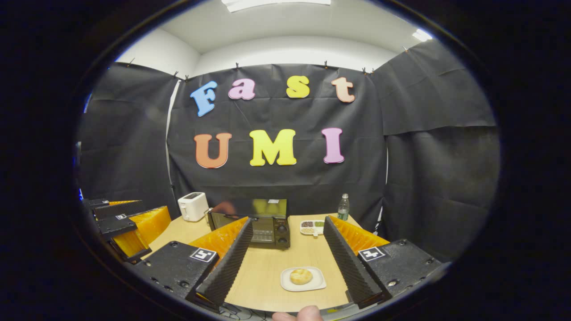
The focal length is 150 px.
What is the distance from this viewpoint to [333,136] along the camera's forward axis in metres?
1.05

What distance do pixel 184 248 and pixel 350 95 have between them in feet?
4.58

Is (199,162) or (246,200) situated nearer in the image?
(246,200)

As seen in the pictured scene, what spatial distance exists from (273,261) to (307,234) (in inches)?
9.66

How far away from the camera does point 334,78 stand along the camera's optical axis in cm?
104.0

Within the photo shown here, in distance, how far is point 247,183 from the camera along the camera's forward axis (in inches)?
40.64

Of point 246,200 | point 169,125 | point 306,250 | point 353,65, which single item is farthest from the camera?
point 353,65

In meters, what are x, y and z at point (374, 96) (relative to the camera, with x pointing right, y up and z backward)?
(0.818, 0.719, -0.999)

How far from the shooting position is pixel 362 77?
1022mm

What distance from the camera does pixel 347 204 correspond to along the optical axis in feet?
2.12

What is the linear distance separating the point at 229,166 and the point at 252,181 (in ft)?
0.70

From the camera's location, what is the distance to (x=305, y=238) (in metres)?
0.59

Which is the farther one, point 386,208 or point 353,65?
point 353,65

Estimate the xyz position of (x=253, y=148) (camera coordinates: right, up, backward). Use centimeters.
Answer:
(-25.3, 13.8, -105.4)

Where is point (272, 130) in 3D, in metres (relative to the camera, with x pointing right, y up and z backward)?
(-0.109, 0.295, -1.064)

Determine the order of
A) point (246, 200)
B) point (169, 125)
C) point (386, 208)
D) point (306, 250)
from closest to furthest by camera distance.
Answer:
point (306, 250), point (246, 200), point (169, 125), point (386, 208)

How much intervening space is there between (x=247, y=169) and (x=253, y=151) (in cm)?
15.8

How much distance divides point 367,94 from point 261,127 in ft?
3.38

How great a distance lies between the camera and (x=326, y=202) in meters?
1.03

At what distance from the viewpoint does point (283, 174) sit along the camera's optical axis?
105.7 centimetres

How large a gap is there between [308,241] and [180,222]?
2.507ft

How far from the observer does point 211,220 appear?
495mm
